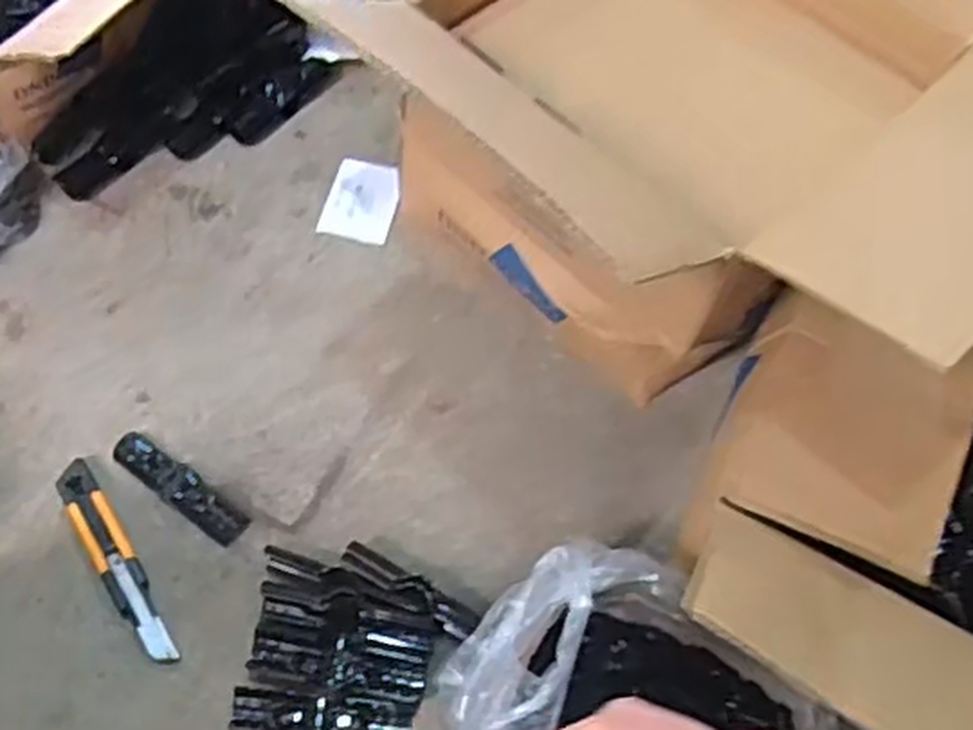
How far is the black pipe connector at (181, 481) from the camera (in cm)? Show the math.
Endpoints: (121, 437), (239, 536)
Physical size ≈ 12.6 cm
Size in the image = √((239 - 121)² + (536 - 437)²) = 154 px
Focal length ≈ 1020 px
Depth = focal length · physical size / size in the image = 1020 · 12.6 / 154 = 83.5 cm
